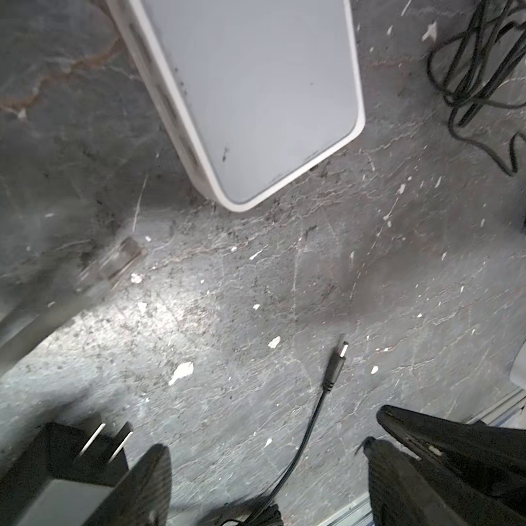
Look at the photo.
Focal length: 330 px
How deep is the black adapter seen at (46,496) relative to the fingertips, in the gripper's pointing direction, in meters?
Answer: 0.006 m.
Is the black adapter seen at (46,496) left or right of the gripper, and by how much?
(A) left 0.073 m
(B) right 0.073 m
Answer: A
